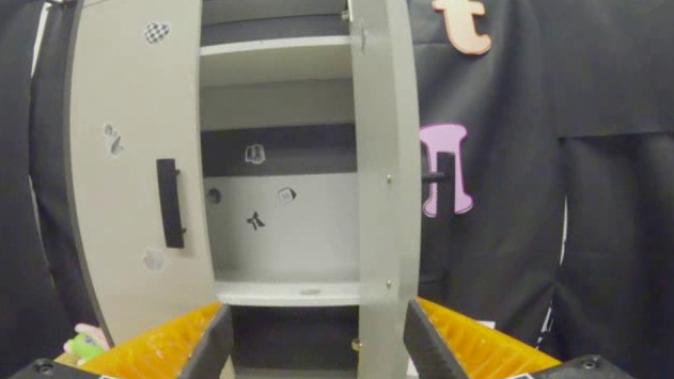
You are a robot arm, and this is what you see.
range the green-pink toy near (87, 342) to point (528, 277) (inches) = 21.6
depth at the green-pink toy near (87, 342) (inches) = 8.9
closer to camera (point (36, 237) vs point (480, 315)) = point (36, 237)
farther-by point (599, 99) vs point (177, 76) (inches) = 6.5
point (528, 277) observed depth (inches) = 16.8
point (450, 162) depth (inches) = 15.1
point (483, 350) z-depth (inches) = 3.6
